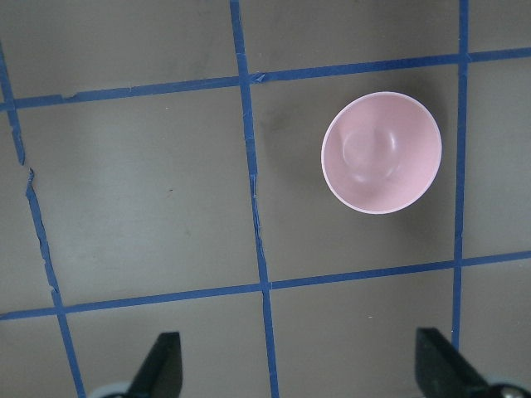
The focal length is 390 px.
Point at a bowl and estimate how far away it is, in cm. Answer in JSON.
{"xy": [382, 152], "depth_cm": 42.4}
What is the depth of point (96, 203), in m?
0.423
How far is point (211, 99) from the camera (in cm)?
40.5
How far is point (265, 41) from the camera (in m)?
0.394
